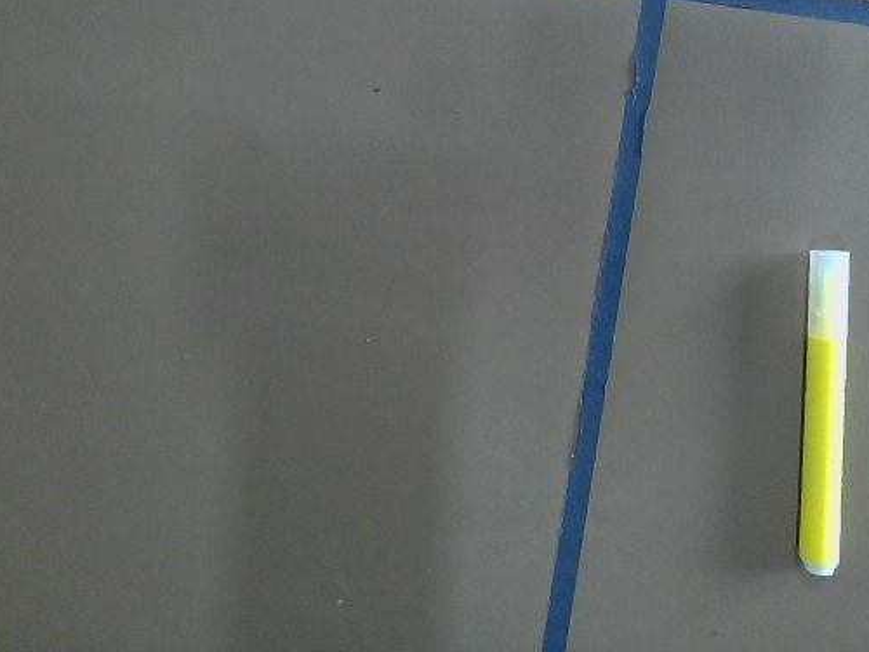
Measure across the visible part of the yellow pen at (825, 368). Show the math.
Real size ≈ 13.5 cm
Endpoints: (817, 576), (830, 251)
Size in pixels = √((830 - 817)² + (576 - 251)²) = 325 px
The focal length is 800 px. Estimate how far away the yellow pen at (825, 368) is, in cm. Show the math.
Depth = focal length · real size / size in pixels = 800 · 13.5 / 325 = 33.2 cm
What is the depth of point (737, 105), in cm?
33.6
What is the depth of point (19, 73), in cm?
34.4
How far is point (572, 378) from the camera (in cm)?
34.1
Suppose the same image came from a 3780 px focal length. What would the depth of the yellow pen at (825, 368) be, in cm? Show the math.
Depth = focal length · real size / size in pixels = 3780 · 13.5 / 325 = 157.0 cm
